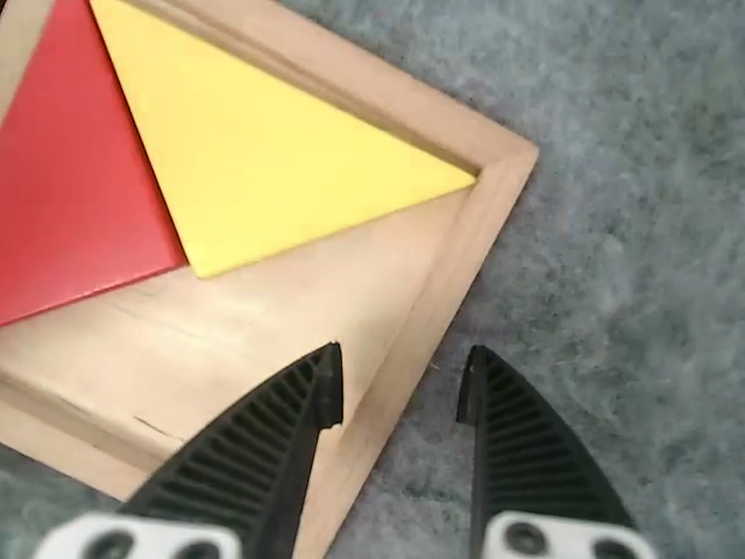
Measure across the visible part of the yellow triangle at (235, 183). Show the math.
Actual size ≈ 5.8 cm
Endpoints: (194, 267), (286, 83)
Size in pixels = √((286 - 194)² + (267 - 83)²) = 206 px
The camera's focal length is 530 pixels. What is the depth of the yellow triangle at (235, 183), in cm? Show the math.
Distance = focal length · actual size / size in pixels = 530 · 5.8 / 206 = 14.9 cm
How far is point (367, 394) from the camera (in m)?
0.153
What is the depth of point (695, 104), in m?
0.148
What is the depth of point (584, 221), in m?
0.151
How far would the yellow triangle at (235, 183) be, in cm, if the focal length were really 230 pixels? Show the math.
Distance = focal length · actual size / size in pixels = 230 · 5.8 / 206 = 6.5 cm
